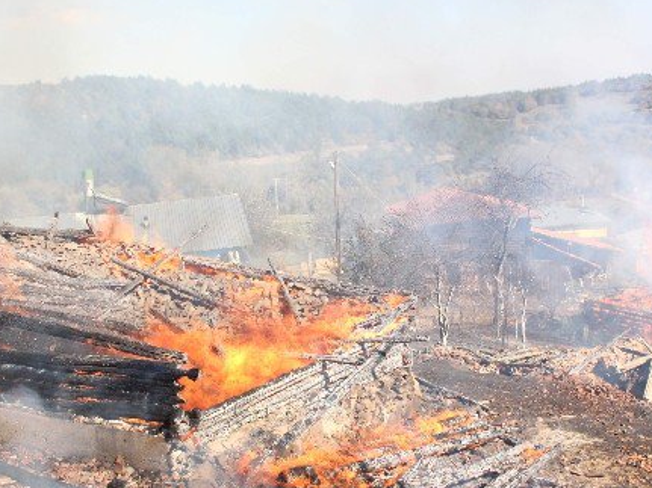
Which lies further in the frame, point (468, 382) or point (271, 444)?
point (468, 382)

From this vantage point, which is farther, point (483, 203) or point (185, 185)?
point (185, 185)

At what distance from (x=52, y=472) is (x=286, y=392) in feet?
10.1

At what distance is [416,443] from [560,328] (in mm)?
16876

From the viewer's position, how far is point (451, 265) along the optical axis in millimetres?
31161

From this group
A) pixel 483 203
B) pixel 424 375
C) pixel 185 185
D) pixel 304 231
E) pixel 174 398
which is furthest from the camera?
pixel 185 185

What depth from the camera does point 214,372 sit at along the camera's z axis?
391 inches

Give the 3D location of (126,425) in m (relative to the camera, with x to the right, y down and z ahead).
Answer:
(-2.39, 2.18, 8.85)

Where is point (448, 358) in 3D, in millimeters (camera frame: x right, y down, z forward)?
(2916, 2742, 17837)

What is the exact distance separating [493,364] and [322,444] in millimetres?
8221

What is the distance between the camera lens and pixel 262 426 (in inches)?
380

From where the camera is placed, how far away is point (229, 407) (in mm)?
9095

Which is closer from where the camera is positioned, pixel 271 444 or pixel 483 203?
pixel 271 444

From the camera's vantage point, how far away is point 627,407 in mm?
14455

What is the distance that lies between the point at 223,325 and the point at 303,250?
3059 centimetres

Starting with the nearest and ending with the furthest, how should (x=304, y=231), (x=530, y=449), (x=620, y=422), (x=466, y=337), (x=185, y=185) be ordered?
(x=530, y=449) → (x=620, y=422) → (x=466, y=337) → (x=304, y=231) → (x=185, y=185)

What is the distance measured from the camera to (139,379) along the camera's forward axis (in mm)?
8585

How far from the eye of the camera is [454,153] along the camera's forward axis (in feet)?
235

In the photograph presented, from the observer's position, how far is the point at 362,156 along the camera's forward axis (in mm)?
68997

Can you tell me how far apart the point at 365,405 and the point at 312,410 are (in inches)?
50.6

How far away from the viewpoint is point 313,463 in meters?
9.67

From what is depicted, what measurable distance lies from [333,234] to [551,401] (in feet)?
84.2

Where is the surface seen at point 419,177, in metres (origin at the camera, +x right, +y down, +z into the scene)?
(7.63, -5.40, 61.48)
